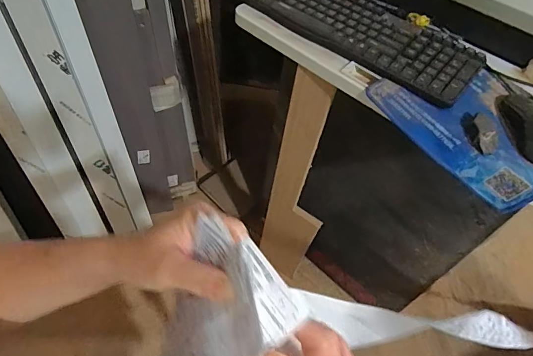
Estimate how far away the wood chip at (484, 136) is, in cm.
48.8
